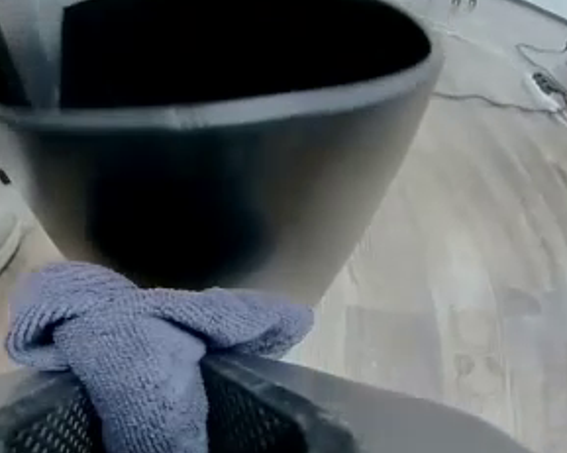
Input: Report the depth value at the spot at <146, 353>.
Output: 0.066 metres.
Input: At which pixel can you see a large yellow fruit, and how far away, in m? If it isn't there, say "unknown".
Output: unknown
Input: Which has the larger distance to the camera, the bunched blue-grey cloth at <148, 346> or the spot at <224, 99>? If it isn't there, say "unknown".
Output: The spot at <224, 99>.
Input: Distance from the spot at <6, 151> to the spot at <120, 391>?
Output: 0.079 metres.
